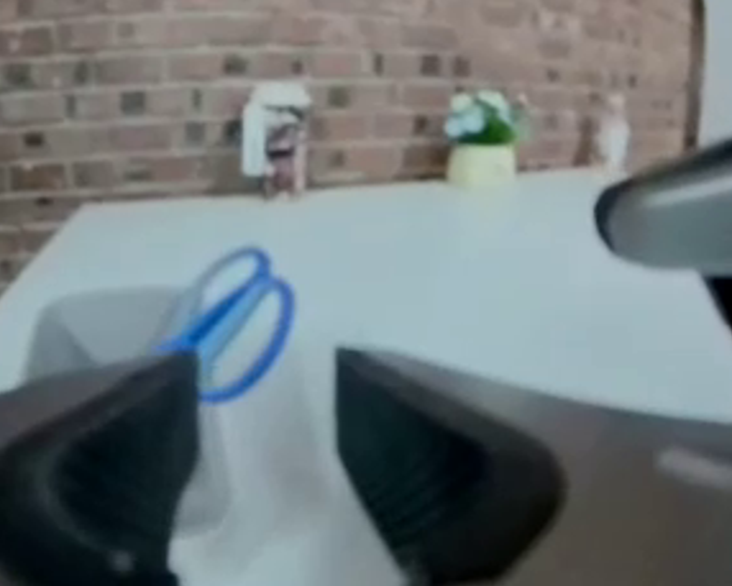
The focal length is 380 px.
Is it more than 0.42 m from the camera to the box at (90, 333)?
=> No.
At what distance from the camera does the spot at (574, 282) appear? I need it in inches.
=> 16.6 in.
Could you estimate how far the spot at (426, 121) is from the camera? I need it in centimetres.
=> 71.1 cm.
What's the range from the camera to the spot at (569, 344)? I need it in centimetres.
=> 33.5 cm.
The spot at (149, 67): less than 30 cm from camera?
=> No.
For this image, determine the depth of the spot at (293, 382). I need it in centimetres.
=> 27.6 cm.
